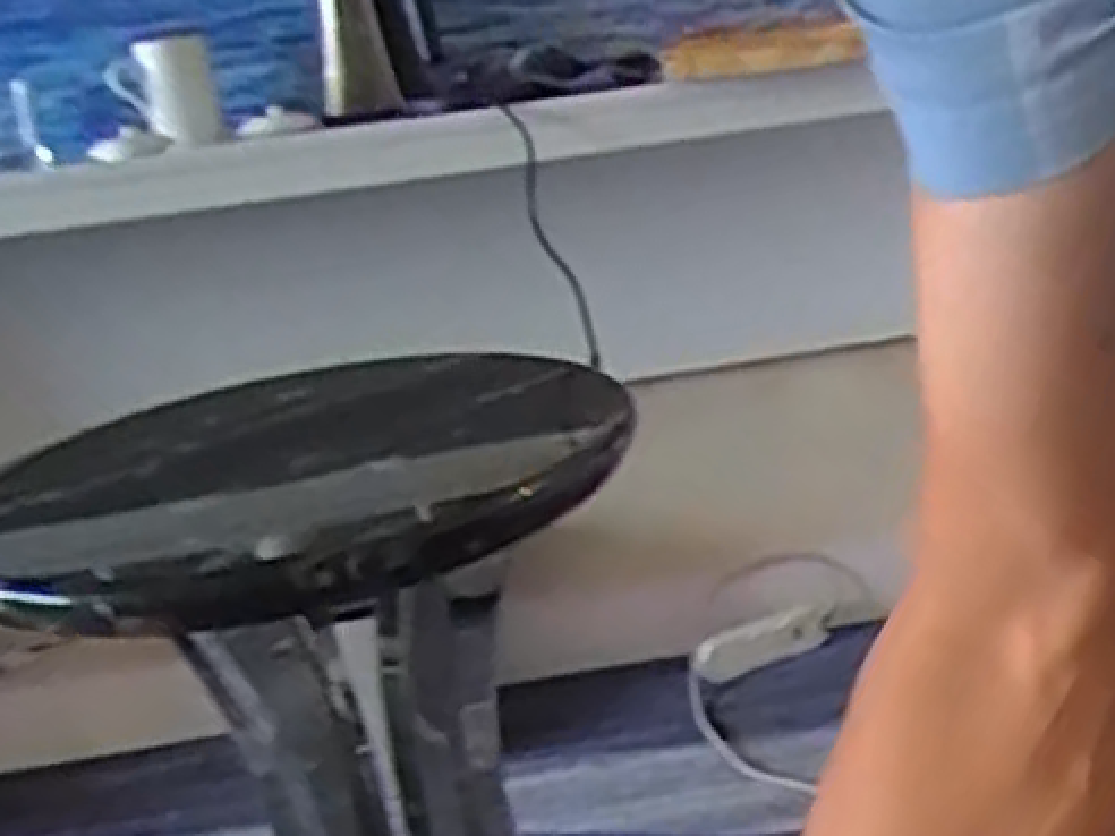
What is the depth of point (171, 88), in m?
1.262
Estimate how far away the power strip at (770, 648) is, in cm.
183.8
